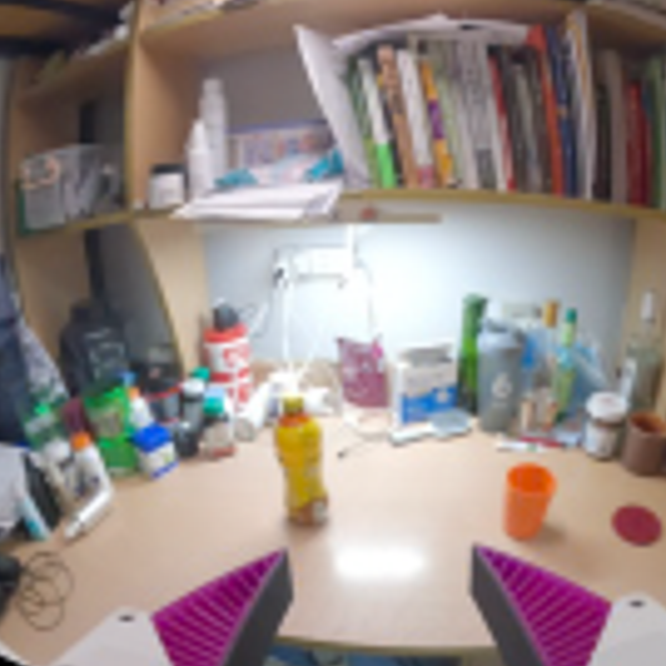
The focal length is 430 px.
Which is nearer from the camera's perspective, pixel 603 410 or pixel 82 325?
pixel 603 410

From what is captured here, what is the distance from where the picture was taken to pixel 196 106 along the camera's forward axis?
2.855 ft

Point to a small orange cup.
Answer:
[529,494]

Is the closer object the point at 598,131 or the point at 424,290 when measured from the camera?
the point at 598,131

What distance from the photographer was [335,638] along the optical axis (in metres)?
0.415

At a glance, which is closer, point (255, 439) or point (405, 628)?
point (405, 628)

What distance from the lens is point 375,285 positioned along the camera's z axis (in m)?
1.058

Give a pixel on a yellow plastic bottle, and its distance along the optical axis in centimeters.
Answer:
(305,464), 56.6 centimeters

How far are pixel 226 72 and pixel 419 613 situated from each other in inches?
44.30

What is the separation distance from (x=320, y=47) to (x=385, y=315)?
669 mm

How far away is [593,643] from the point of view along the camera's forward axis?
6.6cm

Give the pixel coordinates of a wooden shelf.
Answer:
(424, 201)

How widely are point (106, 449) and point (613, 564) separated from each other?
882 mm

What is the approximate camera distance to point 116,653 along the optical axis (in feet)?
0.221

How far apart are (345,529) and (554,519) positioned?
325 millimetres

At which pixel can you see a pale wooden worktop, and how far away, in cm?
(375,529), 59.5 cm

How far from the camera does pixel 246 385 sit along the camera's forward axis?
0.974 meters

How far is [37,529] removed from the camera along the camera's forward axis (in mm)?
552

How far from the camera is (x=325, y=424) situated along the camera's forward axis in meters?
0.899

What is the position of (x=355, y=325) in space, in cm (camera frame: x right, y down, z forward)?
(5.5, -2.0, 109.9)

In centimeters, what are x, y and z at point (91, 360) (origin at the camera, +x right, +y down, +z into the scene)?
(-53.4, 4.3, 84.9)
